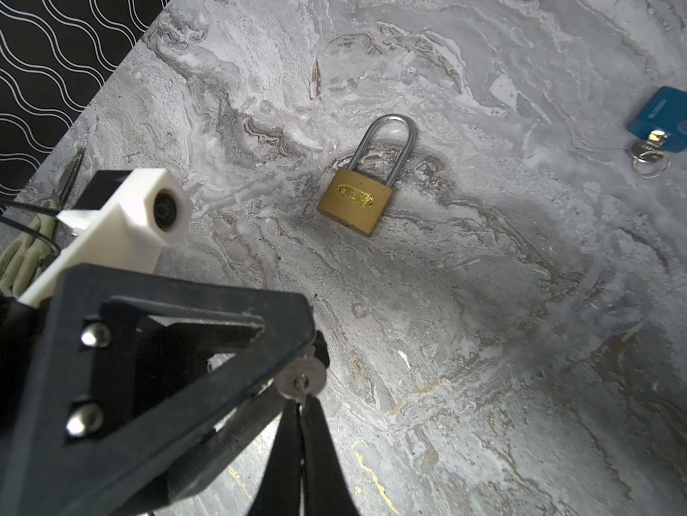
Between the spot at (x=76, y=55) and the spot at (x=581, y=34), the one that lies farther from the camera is the spot at (x=76, y=55).
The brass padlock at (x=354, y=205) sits 266 mm from the camera.
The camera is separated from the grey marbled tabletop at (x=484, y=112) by 287 mm.
